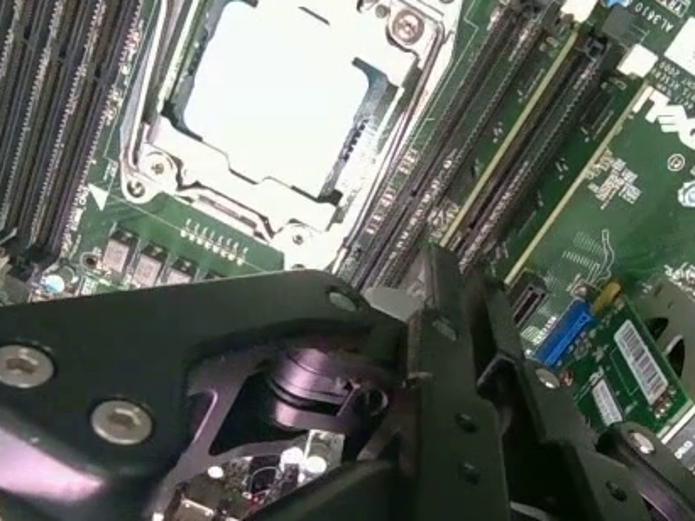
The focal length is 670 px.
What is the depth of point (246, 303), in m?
0.10
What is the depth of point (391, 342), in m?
0.12
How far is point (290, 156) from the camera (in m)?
0.19
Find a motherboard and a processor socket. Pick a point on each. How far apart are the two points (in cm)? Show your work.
Motherboard: pixel (678, 129), depth ≈ 19.3 cm
Processor socket: pixel (296, 61), depth ≈ 18.1 cm
Difference in the image plane ≈ 11.0 cm
Depth difference = 19.3 - 18.1 = 1.2 cm
Straight-line distance = √(difference in the image plane² + depth difference²) = √(11.0² + 1.2²) = 11.1 cm
